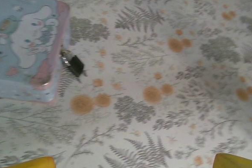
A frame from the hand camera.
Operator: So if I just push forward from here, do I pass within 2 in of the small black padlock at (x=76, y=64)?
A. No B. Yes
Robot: A. No
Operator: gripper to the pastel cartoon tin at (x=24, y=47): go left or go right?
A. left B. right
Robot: A. left
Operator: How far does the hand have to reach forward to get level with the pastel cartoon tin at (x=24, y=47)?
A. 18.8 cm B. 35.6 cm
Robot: A. 18.8 cm
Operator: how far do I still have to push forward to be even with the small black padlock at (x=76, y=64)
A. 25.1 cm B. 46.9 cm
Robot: A. 25.1 cm
